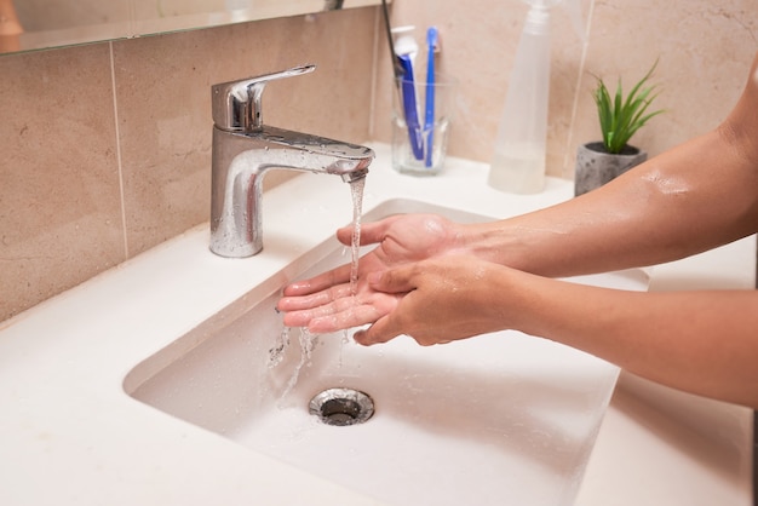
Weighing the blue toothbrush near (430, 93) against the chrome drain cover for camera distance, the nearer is the chrome drain cover.
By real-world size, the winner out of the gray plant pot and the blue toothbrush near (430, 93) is the blue toothbrush.
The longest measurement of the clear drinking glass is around 0.12 m.
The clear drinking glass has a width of 0.06 m.
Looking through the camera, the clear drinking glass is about 1.26 m away.
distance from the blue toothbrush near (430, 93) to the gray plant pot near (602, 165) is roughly 0.21 m
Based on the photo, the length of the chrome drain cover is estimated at 0.06 m.
